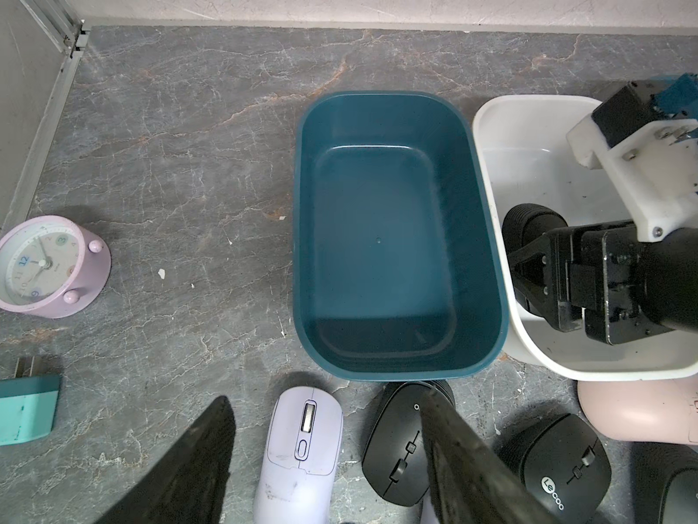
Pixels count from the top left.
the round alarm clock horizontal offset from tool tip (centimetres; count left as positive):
25.5
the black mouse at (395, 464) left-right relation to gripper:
right
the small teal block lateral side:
left
